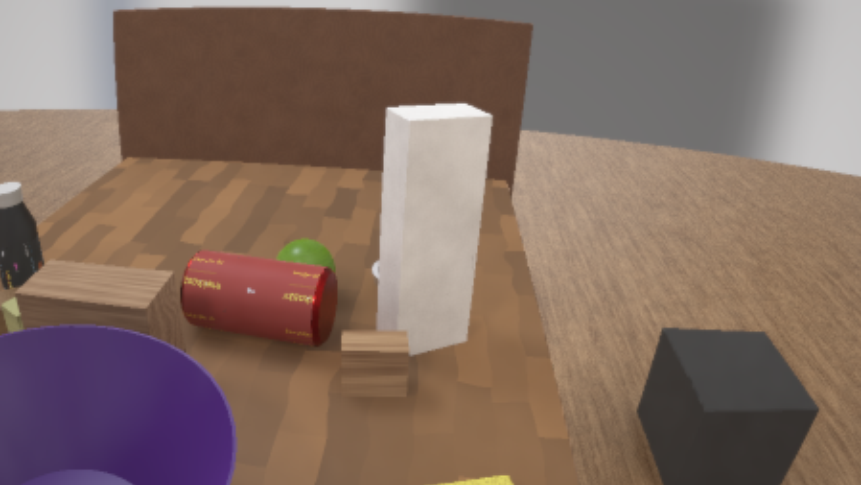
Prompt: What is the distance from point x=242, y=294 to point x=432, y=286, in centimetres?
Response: 15.1

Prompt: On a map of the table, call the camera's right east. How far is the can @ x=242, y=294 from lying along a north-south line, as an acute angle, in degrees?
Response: 84

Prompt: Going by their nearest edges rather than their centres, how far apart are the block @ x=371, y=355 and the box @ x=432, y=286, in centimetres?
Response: 2.0

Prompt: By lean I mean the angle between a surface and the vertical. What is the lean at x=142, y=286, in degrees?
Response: 90

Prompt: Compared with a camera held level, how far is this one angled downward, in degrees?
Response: 25

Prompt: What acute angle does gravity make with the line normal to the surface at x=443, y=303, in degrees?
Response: 90

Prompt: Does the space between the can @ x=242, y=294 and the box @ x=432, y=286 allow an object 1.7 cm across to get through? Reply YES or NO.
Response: YES

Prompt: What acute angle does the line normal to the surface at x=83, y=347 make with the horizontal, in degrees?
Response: 32

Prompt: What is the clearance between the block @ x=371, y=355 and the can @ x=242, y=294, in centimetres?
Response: 2.7

